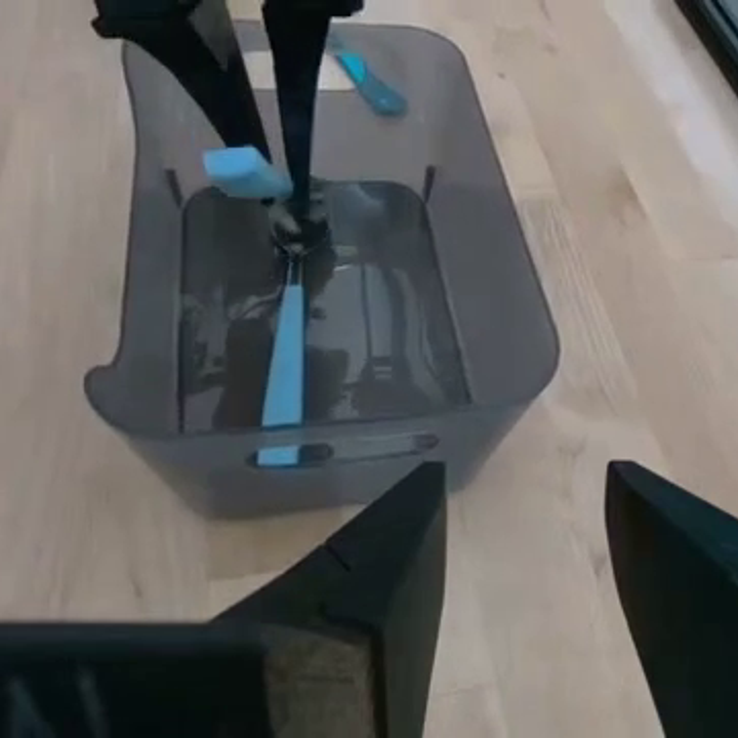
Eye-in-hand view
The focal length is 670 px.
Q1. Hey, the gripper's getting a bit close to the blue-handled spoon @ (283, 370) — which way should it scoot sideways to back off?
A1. right

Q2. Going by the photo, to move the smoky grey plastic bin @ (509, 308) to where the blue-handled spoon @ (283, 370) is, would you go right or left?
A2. left

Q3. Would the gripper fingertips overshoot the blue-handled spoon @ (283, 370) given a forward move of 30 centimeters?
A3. yep

